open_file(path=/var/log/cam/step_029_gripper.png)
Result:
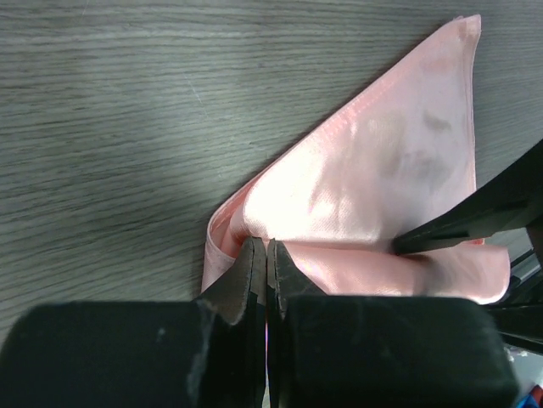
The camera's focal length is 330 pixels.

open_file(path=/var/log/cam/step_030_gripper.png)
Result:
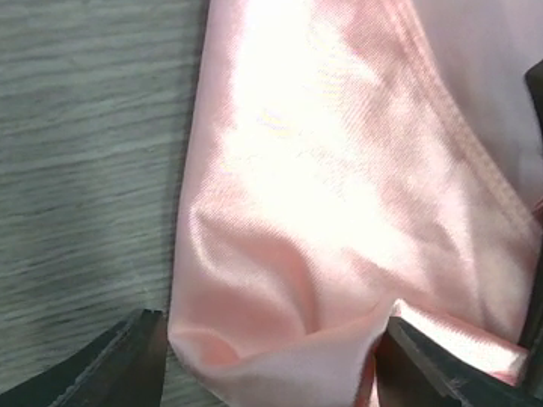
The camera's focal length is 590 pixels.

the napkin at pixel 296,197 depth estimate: 18 cm
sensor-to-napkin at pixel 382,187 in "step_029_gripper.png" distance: 19 cm
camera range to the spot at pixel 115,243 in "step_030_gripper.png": 16 cm
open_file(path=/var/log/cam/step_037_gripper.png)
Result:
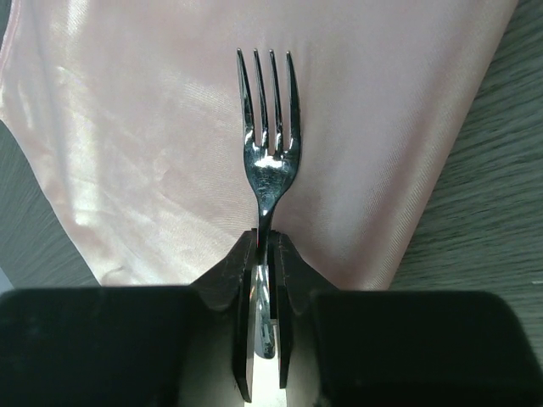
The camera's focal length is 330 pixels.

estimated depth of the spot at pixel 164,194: 19 cm
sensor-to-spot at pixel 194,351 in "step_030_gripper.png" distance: 16 cm
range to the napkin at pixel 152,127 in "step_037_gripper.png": 17 cm
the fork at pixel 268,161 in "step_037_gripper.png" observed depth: 13 cm
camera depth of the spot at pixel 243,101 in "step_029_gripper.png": 13 cm
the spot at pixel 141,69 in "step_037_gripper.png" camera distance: 16 cm
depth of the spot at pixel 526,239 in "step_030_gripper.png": 20 cm
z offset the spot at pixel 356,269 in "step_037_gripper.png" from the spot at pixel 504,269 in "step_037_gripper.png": 3 cm
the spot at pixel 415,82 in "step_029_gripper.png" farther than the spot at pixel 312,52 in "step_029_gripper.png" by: 4 cm
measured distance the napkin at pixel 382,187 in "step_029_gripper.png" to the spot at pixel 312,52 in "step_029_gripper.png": 9 cm
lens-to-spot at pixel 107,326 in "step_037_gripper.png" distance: 3 cm
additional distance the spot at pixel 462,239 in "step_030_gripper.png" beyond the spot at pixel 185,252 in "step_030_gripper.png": 3 cm
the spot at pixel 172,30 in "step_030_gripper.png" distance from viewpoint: 17 cm
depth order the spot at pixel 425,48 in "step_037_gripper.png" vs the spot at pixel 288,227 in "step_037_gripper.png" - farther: the spot at pixel 288,227 in "step_037_gripper.png"
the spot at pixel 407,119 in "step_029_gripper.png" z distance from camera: 18 cm
